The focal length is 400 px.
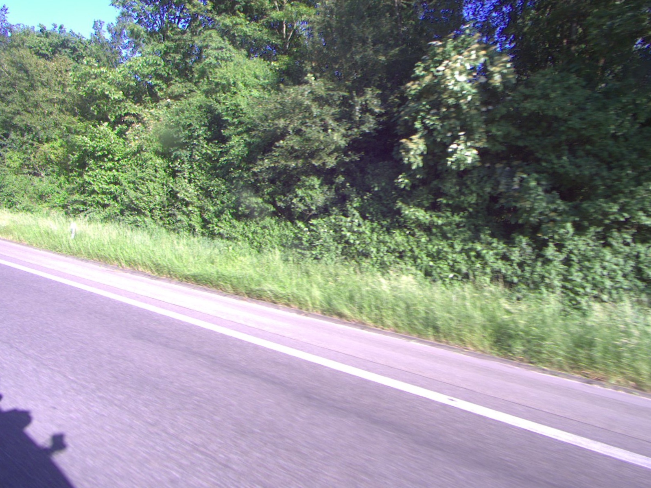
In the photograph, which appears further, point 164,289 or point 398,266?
point 398,266

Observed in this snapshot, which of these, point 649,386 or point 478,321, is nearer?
point 649,386

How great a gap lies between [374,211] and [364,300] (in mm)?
4664

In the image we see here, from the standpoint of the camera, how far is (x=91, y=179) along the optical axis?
22.6m

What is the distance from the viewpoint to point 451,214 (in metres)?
11.5

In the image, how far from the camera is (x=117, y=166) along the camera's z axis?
2247 centimetres

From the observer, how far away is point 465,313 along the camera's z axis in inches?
311

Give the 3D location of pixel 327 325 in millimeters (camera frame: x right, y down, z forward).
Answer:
(52, 1683, 8557)

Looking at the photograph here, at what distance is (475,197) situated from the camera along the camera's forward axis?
36.0 feet

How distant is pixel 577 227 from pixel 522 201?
1.73 metres

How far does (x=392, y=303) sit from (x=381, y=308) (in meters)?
0.24

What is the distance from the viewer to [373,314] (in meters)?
8.82

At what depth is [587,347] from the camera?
6727mm

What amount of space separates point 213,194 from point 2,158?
80.6ft

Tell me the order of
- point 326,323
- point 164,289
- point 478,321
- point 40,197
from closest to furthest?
point 478,321
point 326,323
point 164,289
point 40,197

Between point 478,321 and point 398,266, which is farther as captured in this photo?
point 398,266

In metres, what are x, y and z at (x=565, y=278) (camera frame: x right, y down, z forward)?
(5.81, 0.81, 9.47)

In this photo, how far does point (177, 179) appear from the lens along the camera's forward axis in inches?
752

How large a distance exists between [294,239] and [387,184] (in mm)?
3895

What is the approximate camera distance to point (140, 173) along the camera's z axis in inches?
816

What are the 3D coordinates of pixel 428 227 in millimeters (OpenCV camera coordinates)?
(3131, -465, 12058)

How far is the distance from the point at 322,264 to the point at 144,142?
40.1 feet

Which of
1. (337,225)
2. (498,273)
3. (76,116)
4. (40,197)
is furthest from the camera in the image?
(76,116)
